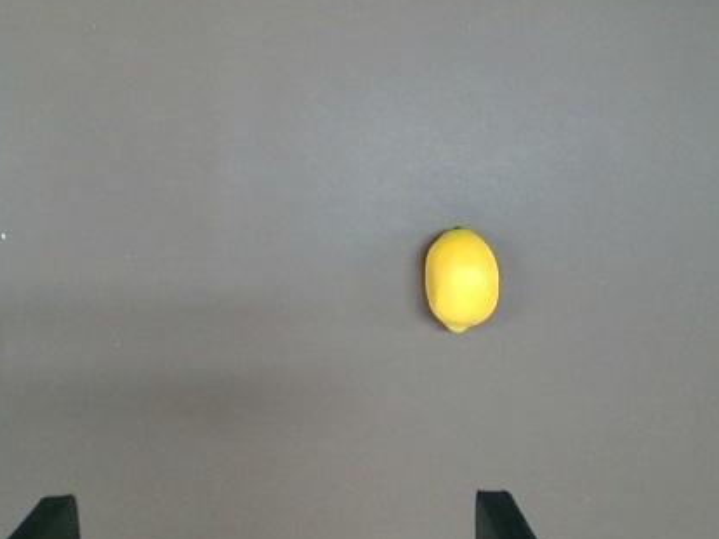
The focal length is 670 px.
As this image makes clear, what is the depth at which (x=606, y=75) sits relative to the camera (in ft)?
2.033

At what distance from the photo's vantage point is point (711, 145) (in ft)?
2.065

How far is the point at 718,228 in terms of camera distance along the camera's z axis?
63.6 cm

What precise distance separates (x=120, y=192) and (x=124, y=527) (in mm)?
321

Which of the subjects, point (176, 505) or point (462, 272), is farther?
point (176, 505)

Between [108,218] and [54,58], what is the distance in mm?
154

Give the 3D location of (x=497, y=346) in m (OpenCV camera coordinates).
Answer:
(0.128, 0.072, 0.636)

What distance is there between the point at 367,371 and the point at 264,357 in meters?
0.097

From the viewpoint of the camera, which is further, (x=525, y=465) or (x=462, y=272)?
(x=525, y=465)

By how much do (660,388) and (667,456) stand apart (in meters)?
0.066

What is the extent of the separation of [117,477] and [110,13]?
1.420 feet

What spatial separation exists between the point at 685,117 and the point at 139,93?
1.638ft

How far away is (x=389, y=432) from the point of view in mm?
639

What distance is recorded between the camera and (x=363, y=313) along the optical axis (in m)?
0.628

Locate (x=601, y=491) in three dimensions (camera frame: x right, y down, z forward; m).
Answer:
(0.230, 0.211, 0.652)

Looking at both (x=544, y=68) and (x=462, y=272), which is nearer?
(x=462, y=272)

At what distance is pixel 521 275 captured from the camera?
0.632m

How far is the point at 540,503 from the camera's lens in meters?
0.651

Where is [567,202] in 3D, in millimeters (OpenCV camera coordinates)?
(190, -62, 628)

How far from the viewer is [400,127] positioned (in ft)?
2.018

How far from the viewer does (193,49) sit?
600 mm
